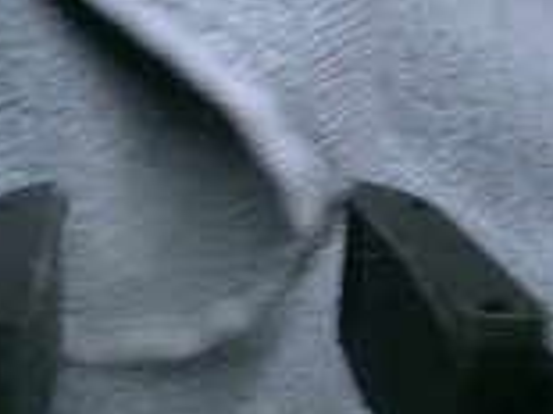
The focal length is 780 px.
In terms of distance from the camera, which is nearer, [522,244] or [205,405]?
[205,405]

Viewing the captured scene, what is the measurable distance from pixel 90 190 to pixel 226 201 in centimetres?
2.1

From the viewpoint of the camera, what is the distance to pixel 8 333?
0.07 m

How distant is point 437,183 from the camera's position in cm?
17.2

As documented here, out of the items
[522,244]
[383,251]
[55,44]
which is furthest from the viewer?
[522,244]

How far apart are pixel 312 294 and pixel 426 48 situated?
0.08m

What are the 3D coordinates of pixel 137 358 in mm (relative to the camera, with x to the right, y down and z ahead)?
(-20, 22, 110)

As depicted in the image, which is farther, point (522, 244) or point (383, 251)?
point (522, 244)

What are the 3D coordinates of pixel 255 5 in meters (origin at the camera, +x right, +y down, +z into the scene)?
(-0.003, -0.029, 0.111)

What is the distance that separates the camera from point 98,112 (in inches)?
4.87

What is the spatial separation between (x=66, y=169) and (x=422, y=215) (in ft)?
0.18

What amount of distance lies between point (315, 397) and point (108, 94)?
0.191ft

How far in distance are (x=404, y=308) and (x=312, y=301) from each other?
5.1cm

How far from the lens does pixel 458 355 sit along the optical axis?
0.07m

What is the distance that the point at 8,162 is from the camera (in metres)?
0.12

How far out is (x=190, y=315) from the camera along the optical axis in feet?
0.37

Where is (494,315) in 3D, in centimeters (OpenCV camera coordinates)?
(1.9, 1.0, 7.4)

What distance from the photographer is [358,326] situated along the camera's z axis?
0.309 ft

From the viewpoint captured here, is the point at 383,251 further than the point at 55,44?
No

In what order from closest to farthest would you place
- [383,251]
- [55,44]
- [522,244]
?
[383,251] → [55,44] → [522,244]

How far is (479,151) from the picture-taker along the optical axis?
0.590 ft

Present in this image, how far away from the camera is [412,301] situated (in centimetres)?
8.1
